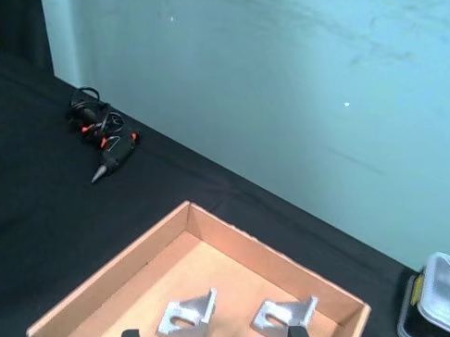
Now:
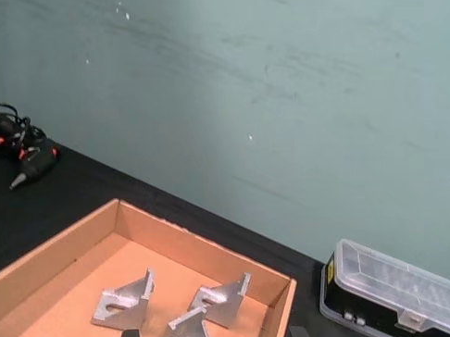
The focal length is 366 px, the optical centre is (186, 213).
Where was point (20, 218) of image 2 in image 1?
[100, 215]
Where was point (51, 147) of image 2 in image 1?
[131, 132]
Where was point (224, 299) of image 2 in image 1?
[289, 317]
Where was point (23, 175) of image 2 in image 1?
[104, 167]
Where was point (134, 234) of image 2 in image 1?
[205, 235]
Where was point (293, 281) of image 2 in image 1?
[366, 306]
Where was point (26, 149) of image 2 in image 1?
[107, 137]
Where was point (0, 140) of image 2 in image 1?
[84, 129]
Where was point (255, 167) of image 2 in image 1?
[350, 137]
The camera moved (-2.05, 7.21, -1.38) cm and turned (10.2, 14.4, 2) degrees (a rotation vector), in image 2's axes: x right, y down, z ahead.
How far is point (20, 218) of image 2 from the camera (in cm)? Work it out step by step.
In image 1: (100, 215)
Lens distortion: small
Without the rotation = (100, 215) rotated by (-10.2, -14.4, -2) degrees = (-7, 290)
Shift in y = 290 - 218 = 72 px
Pixels from centre = 290 - 213 = 77 px
Depth = (focal length * move down - pixels from centre * move ahead) / shift = (366 * 7.21 - 77 * (-1.38)) / 72 = (2638.86 - (-106.26)) / 72 = 2745.12 / 72 = 38.1 cm
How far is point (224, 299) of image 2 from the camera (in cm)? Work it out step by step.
In image 1: (289, 317)
Lens distortion: small
Without the rotation = (289, 317) rotated by (-10.2, -14.4, -2) degrees = (203, 384)
Shift in y = 384 - 299 = 85 px
Pixels from centre = 384 - 213 = 171 px
Depth = (focal length * move down - pixels from centre * move ahead) / shift = (366 * 7.21 - 171 * (-1.38)) / 85 = (2638.86 - (-235.98)) / 85 = 2874.84 / 85 = 33.8 cm
